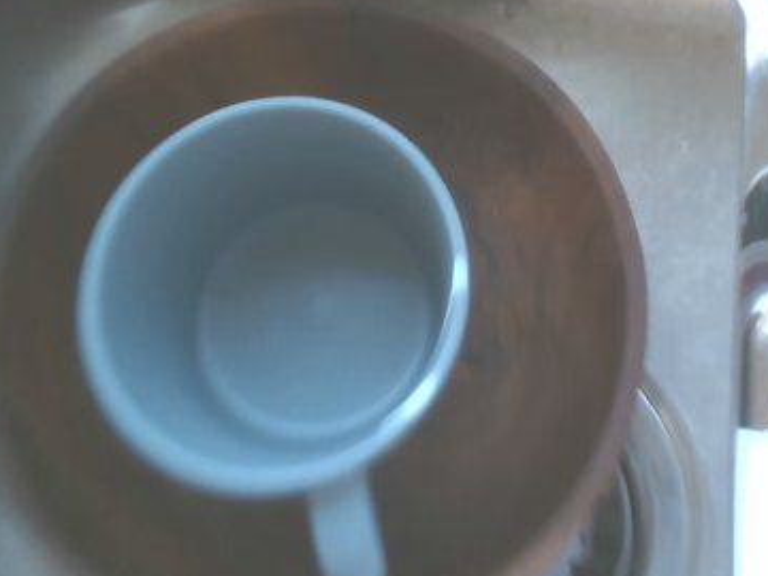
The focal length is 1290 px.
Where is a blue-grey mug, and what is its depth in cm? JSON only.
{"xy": [276, 272], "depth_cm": 35.8}
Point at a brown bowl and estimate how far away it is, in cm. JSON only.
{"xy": [485, 496], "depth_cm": 35.1}
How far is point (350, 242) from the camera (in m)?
0.361
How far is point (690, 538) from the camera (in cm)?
35.9
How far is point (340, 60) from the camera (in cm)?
36.9
